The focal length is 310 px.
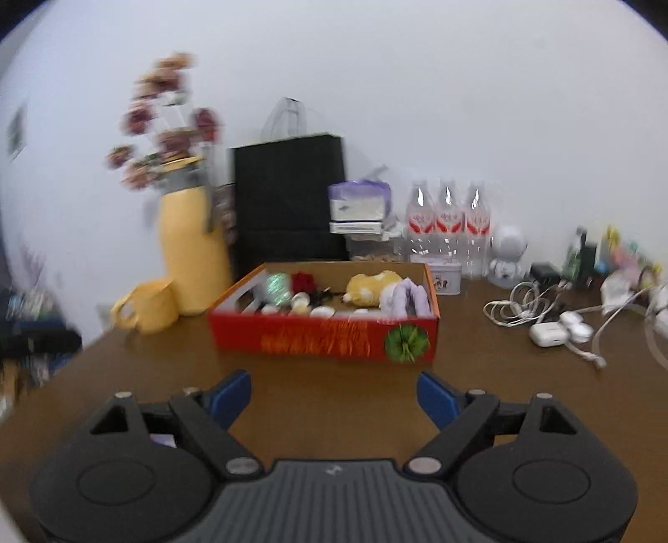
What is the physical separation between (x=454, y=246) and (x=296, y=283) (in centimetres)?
34.8

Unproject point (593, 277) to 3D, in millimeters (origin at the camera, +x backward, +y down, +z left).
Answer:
(-545, -54, -607)

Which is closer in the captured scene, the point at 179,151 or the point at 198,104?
the point at 179,151

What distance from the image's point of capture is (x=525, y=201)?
1.937 ft

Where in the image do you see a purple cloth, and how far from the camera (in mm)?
(406, 299), 431 mm

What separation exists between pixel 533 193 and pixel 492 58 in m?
0.329

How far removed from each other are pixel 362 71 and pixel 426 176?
11.27 inches

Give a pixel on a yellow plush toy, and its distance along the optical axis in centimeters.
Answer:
(371,284), 54.2 centimeters

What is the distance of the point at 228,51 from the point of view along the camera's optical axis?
1.938 feet

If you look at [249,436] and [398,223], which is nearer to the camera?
[249,436]

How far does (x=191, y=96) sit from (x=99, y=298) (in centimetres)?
99.5

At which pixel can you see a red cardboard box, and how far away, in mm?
(317, 338), 407 mm

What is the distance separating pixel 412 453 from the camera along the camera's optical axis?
0.269 meters

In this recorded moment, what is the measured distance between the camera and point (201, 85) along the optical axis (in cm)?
64.7

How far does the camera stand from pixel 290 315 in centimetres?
40.2

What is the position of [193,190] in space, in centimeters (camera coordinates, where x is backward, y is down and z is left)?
(-52.7, -21.1, 27.4)

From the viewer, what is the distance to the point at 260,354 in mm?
443

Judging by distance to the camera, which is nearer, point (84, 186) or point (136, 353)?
point (136, 353)

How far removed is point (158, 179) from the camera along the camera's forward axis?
2.035 ft

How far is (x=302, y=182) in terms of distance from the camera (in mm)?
603
